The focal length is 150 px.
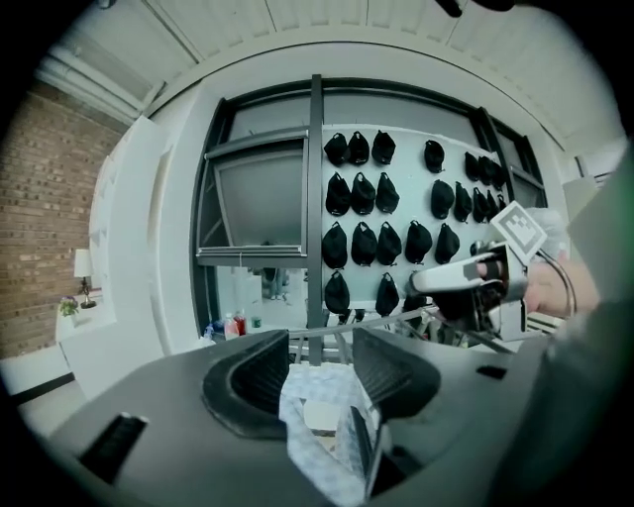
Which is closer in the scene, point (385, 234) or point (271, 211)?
point (385, 234)

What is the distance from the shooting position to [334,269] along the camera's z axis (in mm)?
896

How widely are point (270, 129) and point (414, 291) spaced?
4.992ft

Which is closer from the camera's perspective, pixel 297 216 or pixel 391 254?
pixel 391 254

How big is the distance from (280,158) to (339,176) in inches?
18.63

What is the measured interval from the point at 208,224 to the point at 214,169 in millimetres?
462

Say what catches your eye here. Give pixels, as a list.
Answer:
- cloth (322, 425)

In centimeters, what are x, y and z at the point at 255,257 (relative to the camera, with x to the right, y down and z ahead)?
(-39.7, 1.7, 87.3)

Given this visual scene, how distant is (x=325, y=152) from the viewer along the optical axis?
852 mm

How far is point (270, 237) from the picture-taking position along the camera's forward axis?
1.127m

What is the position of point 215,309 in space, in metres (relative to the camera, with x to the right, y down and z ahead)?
(-0.899, 0.470, 1.093)

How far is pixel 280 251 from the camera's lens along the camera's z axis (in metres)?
0.854

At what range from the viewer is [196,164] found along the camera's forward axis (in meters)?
0.860

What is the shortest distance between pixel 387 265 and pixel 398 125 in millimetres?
1128

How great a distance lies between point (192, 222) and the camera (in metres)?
0.891

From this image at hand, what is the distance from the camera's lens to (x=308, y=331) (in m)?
0.440

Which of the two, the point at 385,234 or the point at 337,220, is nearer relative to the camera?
the point at 385,234

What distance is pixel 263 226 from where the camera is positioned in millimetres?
1116
